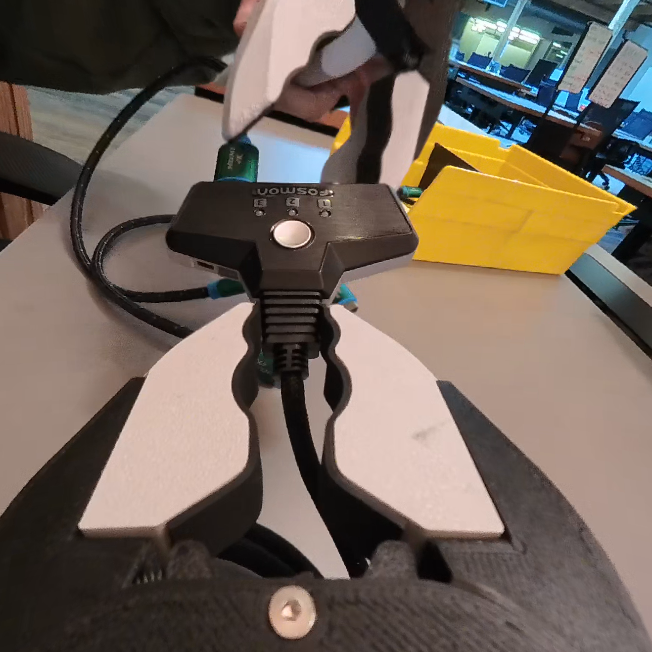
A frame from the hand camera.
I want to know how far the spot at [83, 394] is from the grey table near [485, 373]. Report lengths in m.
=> 0.278 metres.
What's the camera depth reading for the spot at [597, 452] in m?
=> 0.291 metres.
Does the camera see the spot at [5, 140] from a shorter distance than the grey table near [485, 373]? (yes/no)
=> No.
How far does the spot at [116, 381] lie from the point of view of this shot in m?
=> 0.201 metres.
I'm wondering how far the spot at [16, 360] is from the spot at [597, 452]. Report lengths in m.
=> 0.366 metres.
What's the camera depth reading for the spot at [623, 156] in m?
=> 5.080 metres.
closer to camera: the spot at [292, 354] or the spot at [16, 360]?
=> The spot at [292, 354].
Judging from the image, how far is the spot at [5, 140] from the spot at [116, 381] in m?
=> 0.356 metres.
